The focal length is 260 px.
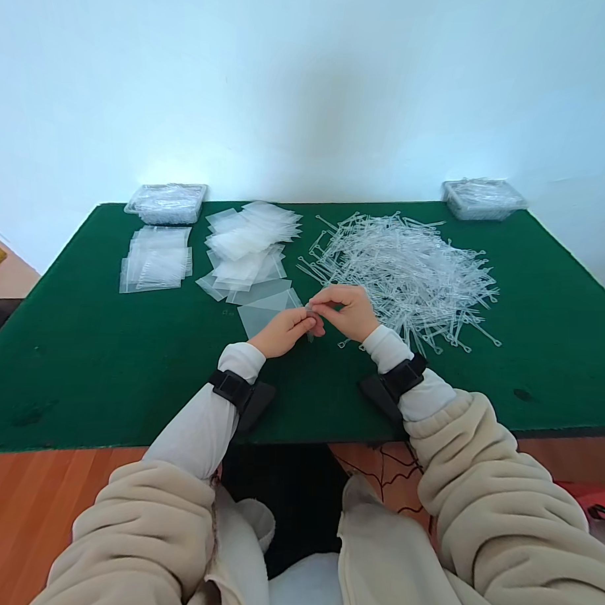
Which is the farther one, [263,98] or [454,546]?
[263,98]

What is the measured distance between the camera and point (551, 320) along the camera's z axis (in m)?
0.68

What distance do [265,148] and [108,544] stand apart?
832mm

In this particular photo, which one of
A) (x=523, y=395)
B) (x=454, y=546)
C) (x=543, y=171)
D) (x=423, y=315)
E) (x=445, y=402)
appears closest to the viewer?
(x=454, y=546)

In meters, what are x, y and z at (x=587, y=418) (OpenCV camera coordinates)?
(0.711, 0.289, 0.638)

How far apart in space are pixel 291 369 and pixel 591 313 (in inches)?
27.22

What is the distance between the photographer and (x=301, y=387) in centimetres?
52.2

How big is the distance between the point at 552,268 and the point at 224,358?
818mm

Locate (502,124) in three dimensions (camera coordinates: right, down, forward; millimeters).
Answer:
(481, -428, 614)

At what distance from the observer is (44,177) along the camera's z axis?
2.457 ft

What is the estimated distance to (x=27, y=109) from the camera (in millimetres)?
631

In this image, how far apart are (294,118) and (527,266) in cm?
76.2

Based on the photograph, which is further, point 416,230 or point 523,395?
point 416,230

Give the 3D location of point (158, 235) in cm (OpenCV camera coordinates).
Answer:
(-35.1, -16.4, 62.1)

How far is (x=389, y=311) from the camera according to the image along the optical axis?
49.8cm

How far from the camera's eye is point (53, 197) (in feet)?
2.60

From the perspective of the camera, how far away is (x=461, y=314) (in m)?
0.50

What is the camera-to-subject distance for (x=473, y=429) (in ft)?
1.00

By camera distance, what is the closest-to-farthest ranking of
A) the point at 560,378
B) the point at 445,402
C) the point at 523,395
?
the point at 445,402 < the point at 523,395 < the point at 560,378

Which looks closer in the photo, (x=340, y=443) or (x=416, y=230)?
(x=340, y=443)

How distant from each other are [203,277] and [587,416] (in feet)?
3.22

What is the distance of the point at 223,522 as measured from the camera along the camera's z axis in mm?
357

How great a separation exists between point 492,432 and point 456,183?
637 millimetres
